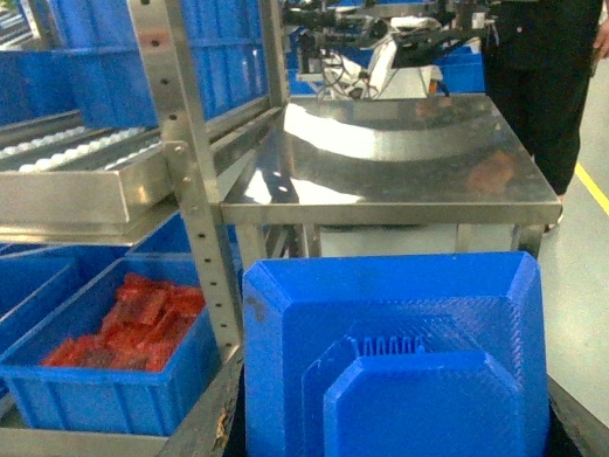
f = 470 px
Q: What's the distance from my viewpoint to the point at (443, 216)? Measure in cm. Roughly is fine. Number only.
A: 75
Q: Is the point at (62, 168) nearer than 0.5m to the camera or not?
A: no
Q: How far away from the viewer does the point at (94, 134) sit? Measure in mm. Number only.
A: 1182
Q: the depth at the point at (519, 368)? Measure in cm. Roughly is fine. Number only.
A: 6
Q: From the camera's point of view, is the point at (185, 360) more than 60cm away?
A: yes
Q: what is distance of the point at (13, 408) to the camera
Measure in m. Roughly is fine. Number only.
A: 1.05
